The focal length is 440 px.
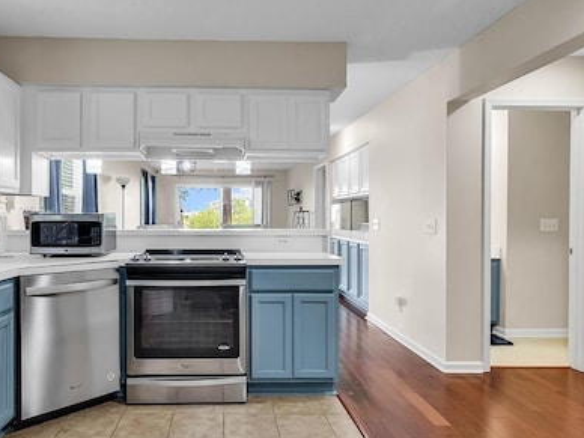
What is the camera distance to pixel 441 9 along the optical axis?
9.55 feet

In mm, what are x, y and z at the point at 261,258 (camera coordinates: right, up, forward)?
(-234, -277, 3088)

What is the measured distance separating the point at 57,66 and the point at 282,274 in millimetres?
2225

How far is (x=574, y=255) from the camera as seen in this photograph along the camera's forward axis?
150 inches

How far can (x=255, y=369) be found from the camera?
114 inches

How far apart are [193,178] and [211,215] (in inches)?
34.5

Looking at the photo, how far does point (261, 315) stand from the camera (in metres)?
2.92

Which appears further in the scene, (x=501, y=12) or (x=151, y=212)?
(x=151, y=212)

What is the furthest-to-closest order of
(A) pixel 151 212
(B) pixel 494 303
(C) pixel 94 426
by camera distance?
(A) pixel 151 212
(B) pixel 494 303
(C) pixel 94 426

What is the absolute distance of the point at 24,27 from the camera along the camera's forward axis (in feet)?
9.20

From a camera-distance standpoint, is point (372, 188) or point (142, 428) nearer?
point (142, 428)

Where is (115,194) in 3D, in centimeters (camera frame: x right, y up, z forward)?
(-260, 35, 608)

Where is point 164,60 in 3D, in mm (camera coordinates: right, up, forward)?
(-956, 1177, 3152)

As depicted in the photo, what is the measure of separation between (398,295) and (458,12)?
2.56 metres

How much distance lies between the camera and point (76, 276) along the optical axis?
2466 millimetres

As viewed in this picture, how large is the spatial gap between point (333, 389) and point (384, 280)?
1.98 metres

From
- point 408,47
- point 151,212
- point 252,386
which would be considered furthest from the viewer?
point 151,212

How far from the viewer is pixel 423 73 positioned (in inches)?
159

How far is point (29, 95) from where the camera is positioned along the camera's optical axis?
2.99m

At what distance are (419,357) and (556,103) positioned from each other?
2.30m

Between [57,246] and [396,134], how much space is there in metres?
3.35

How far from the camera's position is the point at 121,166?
6.19 m

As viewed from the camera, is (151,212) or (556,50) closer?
(556,50)
